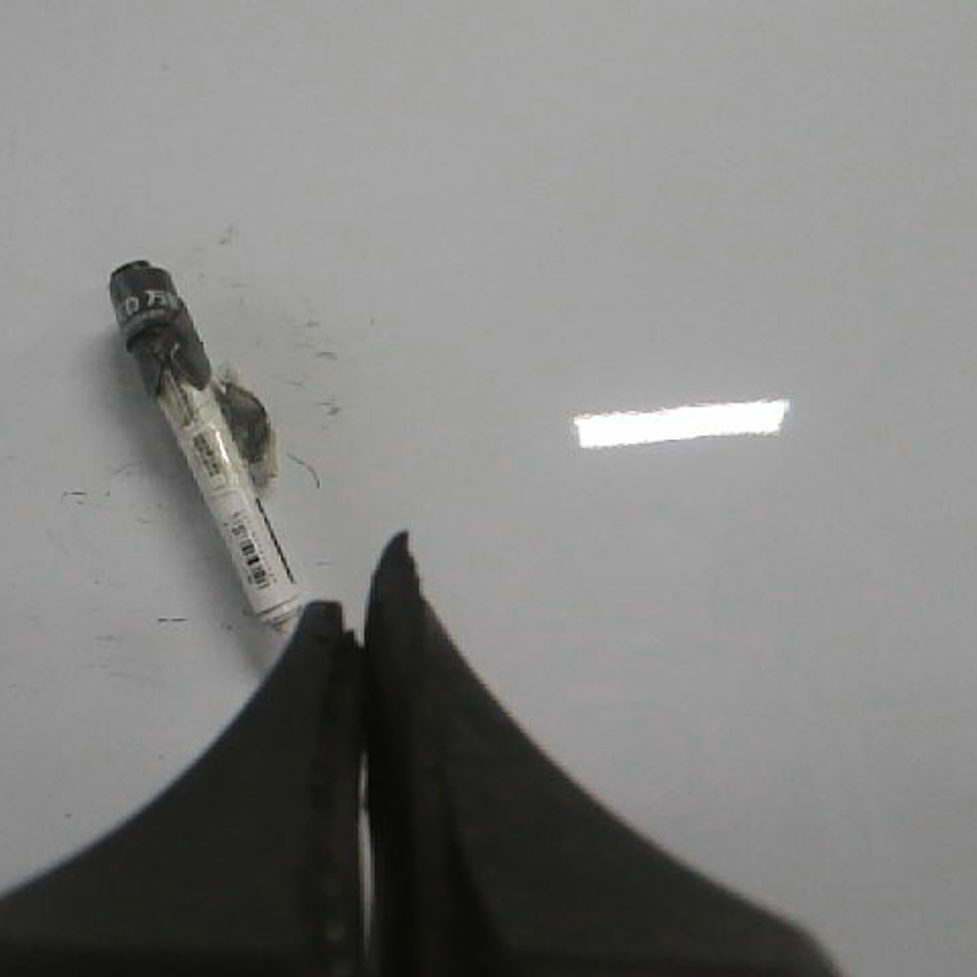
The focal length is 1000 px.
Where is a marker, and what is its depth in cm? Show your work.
Position in the image: (155, 324)
Endpoints: (128, 263), (286, 619)
Span in the image = √((286 − 128)² + (619 − 263)²) = 389 px
Actual span ≈ 11.6 cm
Depth = focal length × actual span / span in the image = 1000 × 11.6 / 389 = 29.8 cm
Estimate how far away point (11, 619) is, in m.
0.319
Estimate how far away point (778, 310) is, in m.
0.323
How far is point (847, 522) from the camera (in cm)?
31.6
